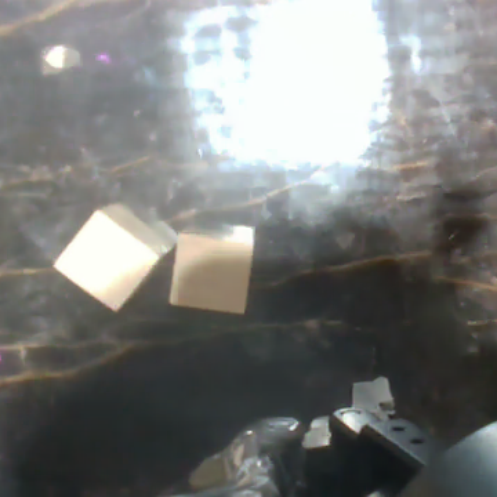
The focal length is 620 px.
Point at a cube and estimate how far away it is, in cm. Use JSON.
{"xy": [119, 246], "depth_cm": 24.6}
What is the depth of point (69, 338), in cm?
27.8
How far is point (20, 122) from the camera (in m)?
0.26
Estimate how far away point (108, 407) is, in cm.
28.4
